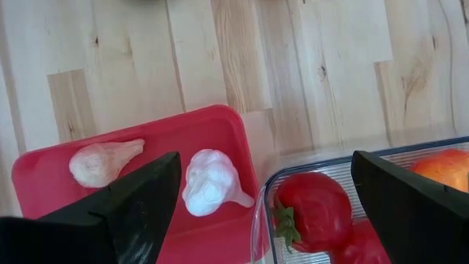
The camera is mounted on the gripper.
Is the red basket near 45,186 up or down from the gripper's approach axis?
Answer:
down
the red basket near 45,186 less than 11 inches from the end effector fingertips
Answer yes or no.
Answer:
yes
